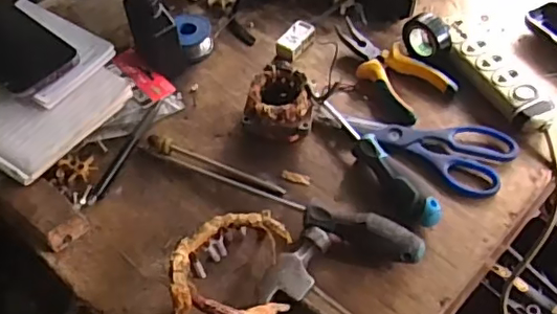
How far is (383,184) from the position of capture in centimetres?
57.4

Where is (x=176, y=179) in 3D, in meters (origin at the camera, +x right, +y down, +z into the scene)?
(-0.105, 0.023, 0.607)

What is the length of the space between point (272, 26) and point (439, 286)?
38.0 cm

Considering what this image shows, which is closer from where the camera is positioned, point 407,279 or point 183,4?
point 407,279

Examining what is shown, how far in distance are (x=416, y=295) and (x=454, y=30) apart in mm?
323

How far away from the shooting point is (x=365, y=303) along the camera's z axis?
20.51 inches

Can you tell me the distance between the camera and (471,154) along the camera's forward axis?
0.603 m

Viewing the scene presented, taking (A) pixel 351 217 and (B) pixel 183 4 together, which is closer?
(A) pixel 351 217

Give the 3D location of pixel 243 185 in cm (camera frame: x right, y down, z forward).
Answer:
(-3.5, 2.9, 59.1)

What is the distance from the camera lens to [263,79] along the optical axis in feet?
2.036

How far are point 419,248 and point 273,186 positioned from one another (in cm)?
15.8

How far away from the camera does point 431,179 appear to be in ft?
1.916

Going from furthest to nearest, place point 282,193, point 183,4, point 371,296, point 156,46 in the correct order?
1. point 183,4
2. point 156,46
3. point 282,193
4. point 371,296

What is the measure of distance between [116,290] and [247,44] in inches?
13.36

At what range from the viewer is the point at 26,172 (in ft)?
1.831

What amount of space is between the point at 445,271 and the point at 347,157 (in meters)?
0.155

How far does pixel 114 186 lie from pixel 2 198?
105mm

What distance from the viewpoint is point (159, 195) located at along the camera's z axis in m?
0.596

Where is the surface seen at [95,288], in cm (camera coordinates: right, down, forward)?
(-16.8, 12.0, 53.9)

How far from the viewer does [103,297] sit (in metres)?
0.533

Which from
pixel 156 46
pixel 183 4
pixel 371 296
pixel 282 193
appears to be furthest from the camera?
pixel 183 4

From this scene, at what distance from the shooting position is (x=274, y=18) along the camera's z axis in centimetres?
74.0

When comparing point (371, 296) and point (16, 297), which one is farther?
point (16, 297)
